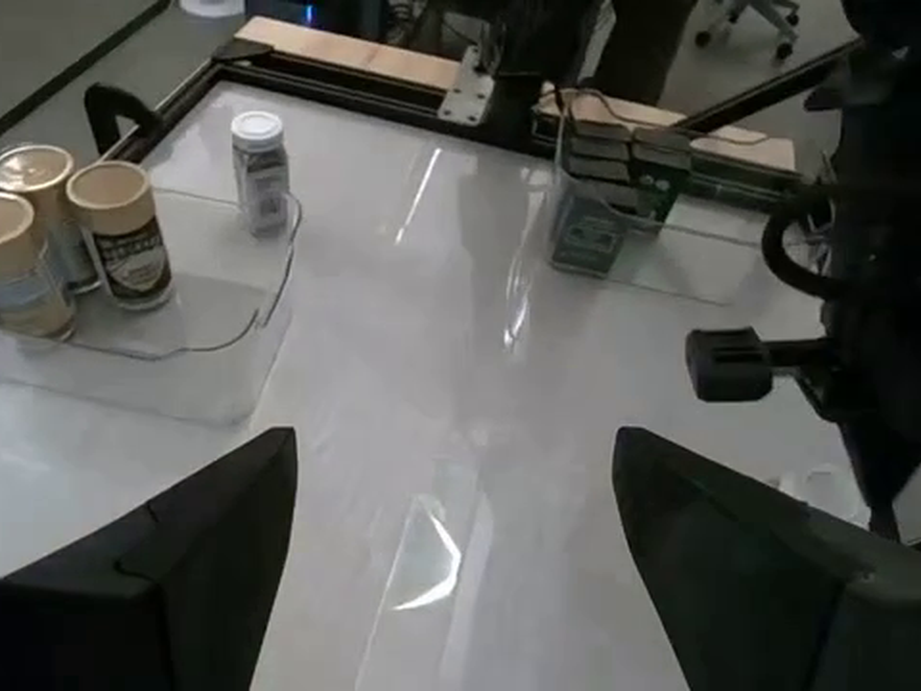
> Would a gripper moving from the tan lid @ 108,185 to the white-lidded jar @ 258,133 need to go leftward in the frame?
No.
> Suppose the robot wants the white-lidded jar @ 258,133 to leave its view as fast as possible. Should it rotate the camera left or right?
Right.
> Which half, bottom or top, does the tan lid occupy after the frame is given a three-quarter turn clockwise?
Bottom.
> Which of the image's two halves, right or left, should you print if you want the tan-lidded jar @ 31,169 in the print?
Left.
